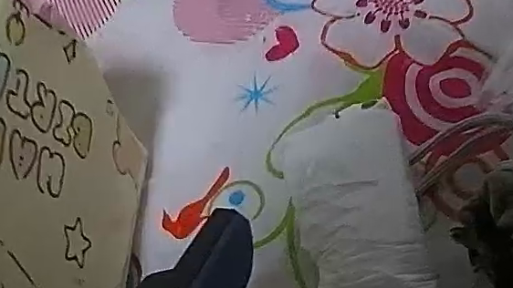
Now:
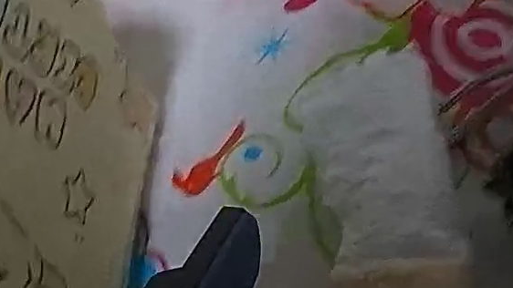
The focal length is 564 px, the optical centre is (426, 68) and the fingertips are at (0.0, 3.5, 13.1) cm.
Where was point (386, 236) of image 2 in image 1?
[360, 278]
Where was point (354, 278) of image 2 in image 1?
out of view
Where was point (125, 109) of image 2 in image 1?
[117, 158]
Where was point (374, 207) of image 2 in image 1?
[349, 252]
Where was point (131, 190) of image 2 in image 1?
[124, 233]
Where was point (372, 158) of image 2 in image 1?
[347, 207]
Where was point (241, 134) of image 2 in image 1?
[226, 180]
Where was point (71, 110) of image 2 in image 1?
[69, 163]
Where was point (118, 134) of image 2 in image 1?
[111, 181]
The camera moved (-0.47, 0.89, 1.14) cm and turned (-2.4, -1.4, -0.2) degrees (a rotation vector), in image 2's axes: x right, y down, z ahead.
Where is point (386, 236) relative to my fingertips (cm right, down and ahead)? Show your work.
In image 1: (360, 278)
Lens distortion: too large to triangulate
Depth by eye ≈ 12.9 cm
Right of the camera ≈ -0.9 cm
Down from the camera ≈ 4.0 cm
From the fingertips = (right, down, depth) − fingertips = (-0.9, 4.0, 12.9) − (0.0, 3.5, 13.1) = (-0.9, 0.5, -0.2) cm
Would closing now pinch that exact spot? yes
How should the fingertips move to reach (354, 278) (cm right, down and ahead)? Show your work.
In image 1: out of view, so can't triangulate
Depth by eye ≈ 12.5 cm
Right of the camera ≈ -1.7 cm
Down from the camera ≈ 4.9 cm
From the fingertips = (right, down, depth) − fingertips = (-1.7, 4.9, 12.5) − (0.0, 3.5, 13.1) = (-1.7, 1.4, -0.6) cm
Would closing now pinch that exact spot? maybe
